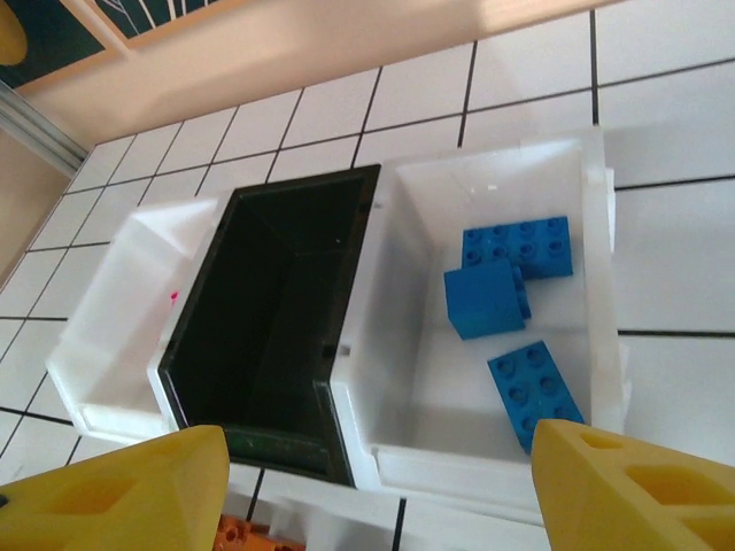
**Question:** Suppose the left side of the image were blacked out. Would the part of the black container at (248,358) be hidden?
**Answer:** yes

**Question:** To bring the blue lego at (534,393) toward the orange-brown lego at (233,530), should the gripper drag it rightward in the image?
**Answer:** no

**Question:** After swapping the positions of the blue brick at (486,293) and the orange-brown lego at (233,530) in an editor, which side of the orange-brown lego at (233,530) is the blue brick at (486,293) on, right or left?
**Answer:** left

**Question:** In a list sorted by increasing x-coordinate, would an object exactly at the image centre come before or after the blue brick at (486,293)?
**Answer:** before

